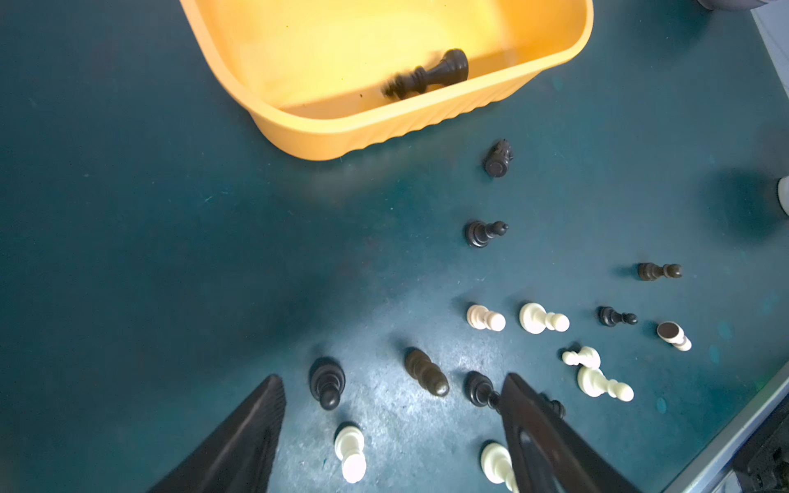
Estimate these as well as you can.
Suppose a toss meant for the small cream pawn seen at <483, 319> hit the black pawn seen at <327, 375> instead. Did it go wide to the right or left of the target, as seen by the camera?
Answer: Left.
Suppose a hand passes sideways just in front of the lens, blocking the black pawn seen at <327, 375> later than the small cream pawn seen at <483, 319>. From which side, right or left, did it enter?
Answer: Right.
